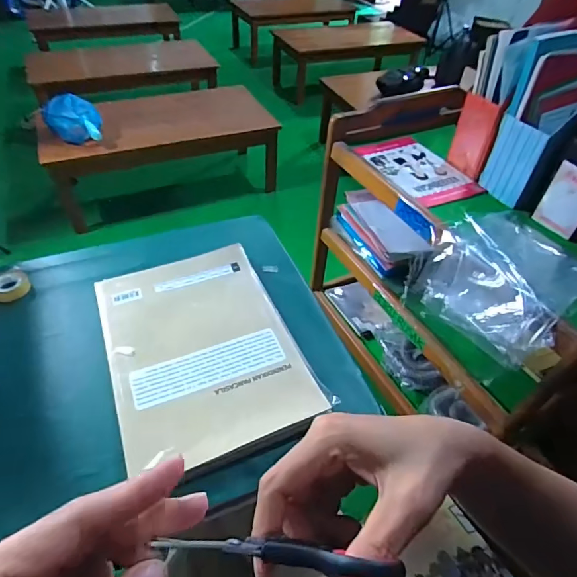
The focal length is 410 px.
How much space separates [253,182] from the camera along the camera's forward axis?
76.37 inches

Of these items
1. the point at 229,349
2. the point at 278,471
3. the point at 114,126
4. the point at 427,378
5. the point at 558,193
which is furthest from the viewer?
the point at 114,126

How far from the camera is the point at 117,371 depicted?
466mm

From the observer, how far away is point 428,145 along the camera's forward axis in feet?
3.33

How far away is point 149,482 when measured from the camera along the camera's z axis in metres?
0.17

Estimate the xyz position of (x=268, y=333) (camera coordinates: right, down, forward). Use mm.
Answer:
(-25, 57, 511)

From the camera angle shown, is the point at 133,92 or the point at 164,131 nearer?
the point at 164,131

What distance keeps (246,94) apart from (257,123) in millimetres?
172

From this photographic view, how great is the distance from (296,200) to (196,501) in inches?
69.36

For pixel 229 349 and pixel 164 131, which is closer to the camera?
pixel 229 349

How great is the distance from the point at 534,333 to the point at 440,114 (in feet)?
2.45

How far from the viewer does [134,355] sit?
19.09 inches

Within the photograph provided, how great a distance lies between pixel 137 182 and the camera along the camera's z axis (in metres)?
1.87

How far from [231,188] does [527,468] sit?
6.767 feet

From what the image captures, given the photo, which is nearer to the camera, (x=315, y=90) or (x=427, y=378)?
(x=427, y=378)

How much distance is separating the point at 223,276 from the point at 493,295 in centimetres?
45.8

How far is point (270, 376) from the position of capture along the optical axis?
1.543 feet

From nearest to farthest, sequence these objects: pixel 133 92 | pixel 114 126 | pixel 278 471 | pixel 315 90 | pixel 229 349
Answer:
pixel 278 471 < pixel 229 349 < pixel 114 126 < pixel 133 92 < pixel 315 90

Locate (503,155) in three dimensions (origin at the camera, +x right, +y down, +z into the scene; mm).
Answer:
(449, -276, 849)

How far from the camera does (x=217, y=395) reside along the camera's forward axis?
1.482ft

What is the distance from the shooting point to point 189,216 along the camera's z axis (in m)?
1.67

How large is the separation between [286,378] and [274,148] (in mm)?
1514

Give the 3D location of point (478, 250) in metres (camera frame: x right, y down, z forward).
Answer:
(0.350, -0.070, 0.750)
